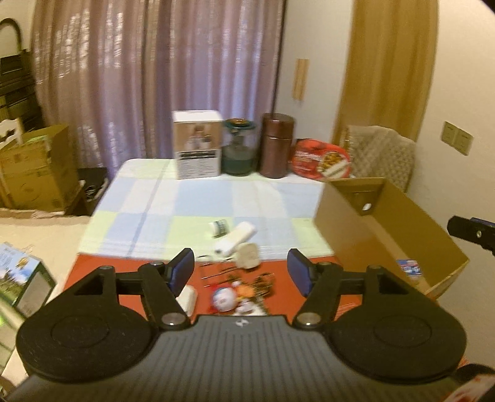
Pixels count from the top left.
A curtain drawn sideways across the camera's view hides the white block near (x=188, y=297) sooner than the brown canister. Was it drawn from the right or left?
Answer: Left
Suppose the open cardboard box near (x=349, y=226) moved straight down the image without any sideways drift. Would it end up in the left half of the frame?
Answer: No
If a sideways scanning beam hits the white block near (x=188, y=297) after the brown canister, is it travelling toward the right or left?
Answer: Left
Would a stick that only spans the distance from the camera to the white block near (x=188, y=297) be long enough to touch the brown canister from the camera?
Answer: No
Flicking between left and right images of a stereo camera here, which would appear to jump more: the white plug or the brown canister?
Answer: The white plug
Scanning this photo from top to bottom, which of the white plug or the green-lidded jar do you reach last?
Answer: The white plug
